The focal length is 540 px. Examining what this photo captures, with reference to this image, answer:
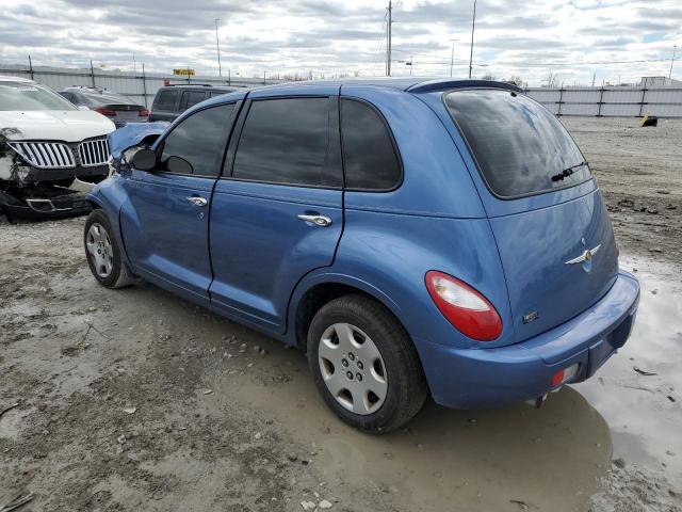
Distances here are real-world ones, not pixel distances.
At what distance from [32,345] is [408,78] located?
320 cm

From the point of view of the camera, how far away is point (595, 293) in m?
2.81

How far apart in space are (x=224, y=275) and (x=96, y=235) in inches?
77.7

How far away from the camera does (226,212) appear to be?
3.33 meters

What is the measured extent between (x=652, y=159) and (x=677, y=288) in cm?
1117

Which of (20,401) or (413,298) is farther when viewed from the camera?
(20,401)

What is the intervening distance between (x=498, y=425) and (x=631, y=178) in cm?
967

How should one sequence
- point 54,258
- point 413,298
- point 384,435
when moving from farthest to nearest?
point 54,258 > point 384,435 > point 413,298

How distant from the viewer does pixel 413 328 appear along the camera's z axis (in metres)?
2.43

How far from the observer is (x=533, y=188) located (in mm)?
2654

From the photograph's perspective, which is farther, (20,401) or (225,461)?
(20,401)

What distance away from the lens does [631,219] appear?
7.36m

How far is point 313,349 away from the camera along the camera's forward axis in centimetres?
296

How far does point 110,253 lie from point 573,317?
3.81 m

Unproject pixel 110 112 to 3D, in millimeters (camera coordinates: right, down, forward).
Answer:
(-6102, -3791, 14203)

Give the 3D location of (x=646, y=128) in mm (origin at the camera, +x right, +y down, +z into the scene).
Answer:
(15440, -6440, 27156)

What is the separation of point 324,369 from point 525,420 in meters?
1.17

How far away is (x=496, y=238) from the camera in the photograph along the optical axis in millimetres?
2357

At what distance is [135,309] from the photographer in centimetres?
449

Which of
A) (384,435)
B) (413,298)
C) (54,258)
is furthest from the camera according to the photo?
(54,258)

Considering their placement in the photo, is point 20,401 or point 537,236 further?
point 20,401

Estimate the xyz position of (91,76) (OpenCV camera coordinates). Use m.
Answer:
(-13.40, -9.63, 28.80)

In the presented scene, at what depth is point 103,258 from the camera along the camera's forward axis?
4.84 metres
